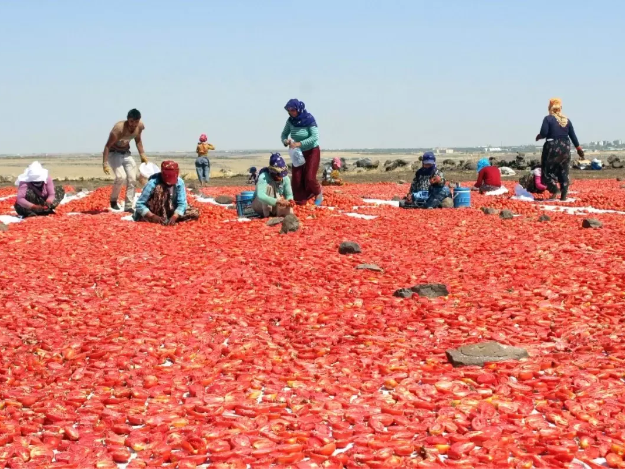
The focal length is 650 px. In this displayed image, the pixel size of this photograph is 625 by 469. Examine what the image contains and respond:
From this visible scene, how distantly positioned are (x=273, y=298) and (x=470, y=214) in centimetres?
881

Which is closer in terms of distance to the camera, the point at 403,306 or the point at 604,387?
the point at 604,387

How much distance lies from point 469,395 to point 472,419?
438 millimetres

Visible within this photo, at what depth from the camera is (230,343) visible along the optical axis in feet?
20.5

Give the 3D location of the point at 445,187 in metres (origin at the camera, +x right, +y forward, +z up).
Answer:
(3.57, 17.42, 1.26)

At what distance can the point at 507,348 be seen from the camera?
5794mm

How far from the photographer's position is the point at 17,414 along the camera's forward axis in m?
4.63

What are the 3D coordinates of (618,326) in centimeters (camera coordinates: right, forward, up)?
(304, 649, -92)

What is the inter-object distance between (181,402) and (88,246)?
7333 mm

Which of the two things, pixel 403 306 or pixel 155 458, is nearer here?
pixel 155 458

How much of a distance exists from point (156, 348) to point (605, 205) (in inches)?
594

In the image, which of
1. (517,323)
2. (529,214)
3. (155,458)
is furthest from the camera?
(529,214)

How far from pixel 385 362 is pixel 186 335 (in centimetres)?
209

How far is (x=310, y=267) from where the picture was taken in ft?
31.1

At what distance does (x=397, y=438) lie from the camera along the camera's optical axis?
421cm

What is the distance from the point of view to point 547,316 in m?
6.89

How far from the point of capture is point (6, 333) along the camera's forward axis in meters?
6.65

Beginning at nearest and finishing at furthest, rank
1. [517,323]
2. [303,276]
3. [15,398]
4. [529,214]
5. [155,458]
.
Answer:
[155,458] < [15,398] < [517,323] < [303,276] < [529,214]

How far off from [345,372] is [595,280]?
4364mm

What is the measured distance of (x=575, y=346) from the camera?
600 cm

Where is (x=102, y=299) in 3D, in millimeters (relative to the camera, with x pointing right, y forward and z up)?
(-2636, 8040, -817)

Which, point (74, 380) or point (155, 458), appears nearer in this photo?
point (155, 458)

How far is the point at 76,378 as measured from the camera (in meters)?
5.41
